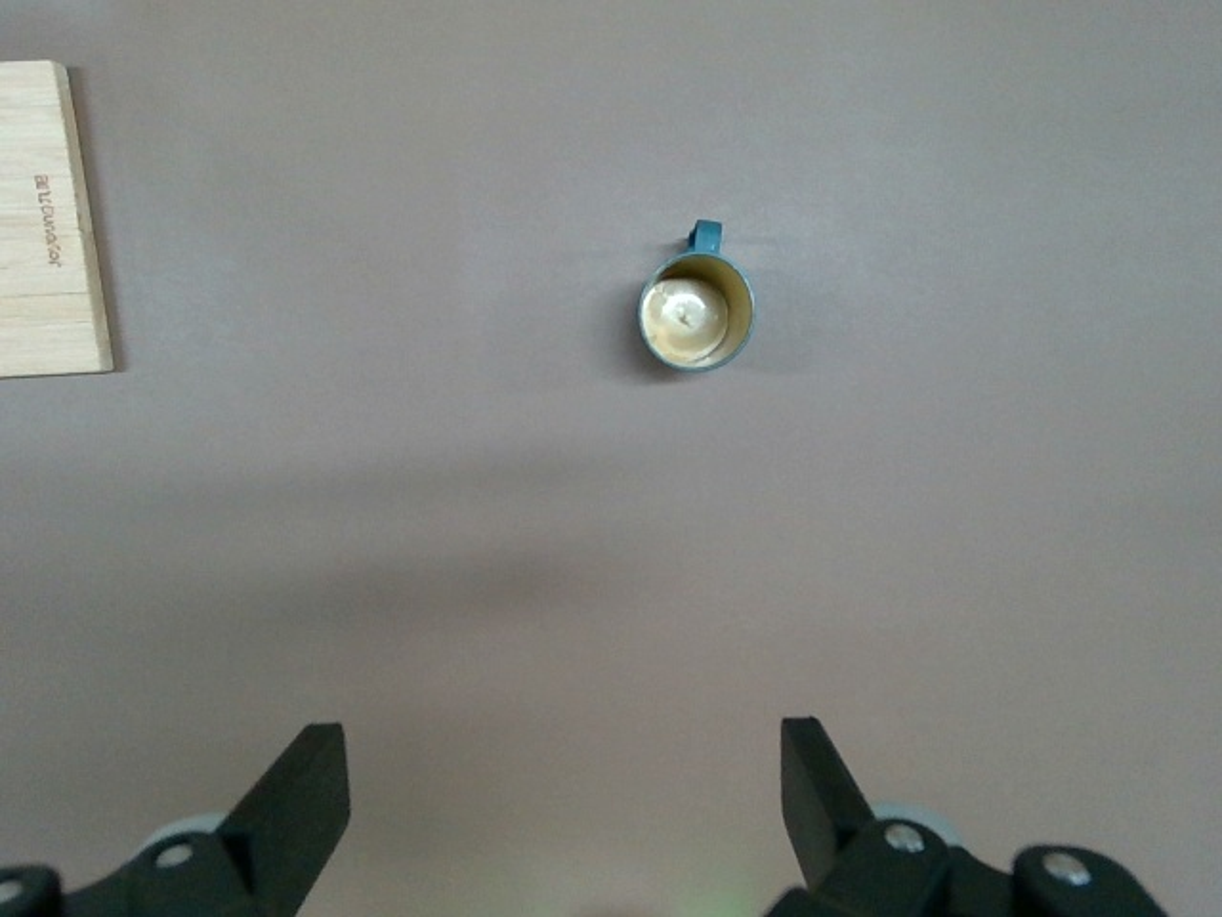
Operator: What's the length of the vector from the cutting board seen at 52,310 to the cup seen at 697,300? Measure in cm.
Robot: ~52.1 cm
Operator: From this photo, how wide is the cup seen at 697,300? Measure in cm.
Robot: Roughly 8.8 cm.
